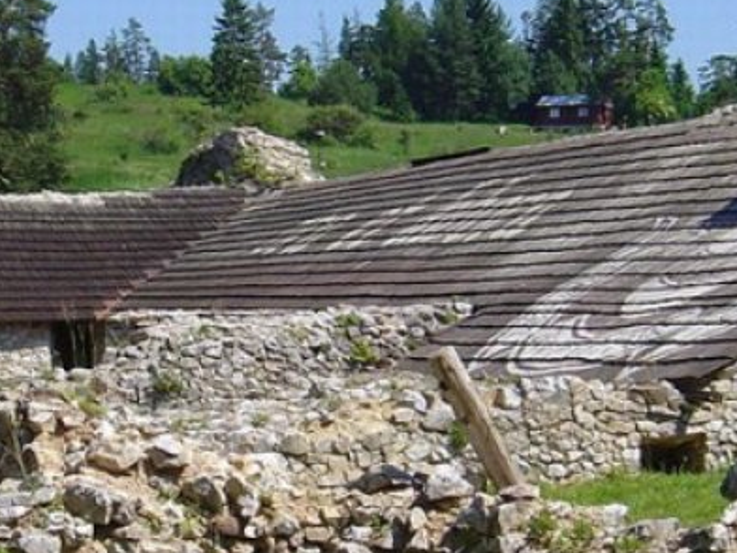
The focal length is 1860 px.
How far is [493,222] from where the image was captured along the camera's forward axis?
20.9 m

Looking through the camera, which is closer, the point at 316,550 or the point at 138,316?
the point at 316,550

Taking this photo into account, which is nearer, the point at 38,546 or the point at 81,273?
the point at 38,546

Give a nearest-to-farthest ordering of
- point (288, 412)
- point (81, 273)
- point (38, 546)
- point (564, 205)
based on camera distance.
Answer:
point (38, 546)
point (288, 412)
point (564, 205)
point (81, 273)

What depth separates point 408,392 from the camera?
38.6 feet

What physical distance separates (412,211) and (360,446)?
1249 centimetres

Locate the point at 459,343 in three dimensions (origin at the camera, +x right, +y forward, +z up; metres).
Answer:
(0.85, 17.32, -0.62)

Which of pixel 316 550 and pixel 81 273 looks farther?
pixel 81 273

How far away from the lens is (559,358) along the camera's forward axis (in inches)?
623

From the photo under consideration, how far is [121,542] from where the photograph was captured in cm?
787

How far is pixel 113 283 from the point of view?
2689 cm

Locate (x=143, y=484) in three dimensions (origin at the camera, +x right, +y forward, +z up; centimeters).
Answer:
(-99, 815, -91)

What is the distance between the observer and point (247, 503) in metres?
8.27

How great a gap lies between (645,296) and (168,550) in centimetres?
889

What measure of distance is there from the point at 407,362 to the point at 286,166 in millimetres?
15493

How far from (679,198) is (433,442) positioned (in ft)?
25.2

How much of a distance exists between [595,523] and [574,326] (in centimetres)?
880

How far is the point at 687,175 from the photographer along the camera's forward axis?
1908 centimetres

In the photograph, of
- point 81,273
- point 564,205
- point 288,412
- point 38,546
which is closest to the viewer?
point 38,546

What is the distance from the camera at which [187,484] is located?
26.9ft

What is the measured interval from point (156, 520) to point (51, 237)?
20.1m

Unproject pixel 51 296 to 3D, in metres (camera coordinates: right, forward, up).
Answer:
(-4.48, 26.26, -0.28)

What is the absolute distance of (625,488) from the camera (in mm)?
12844
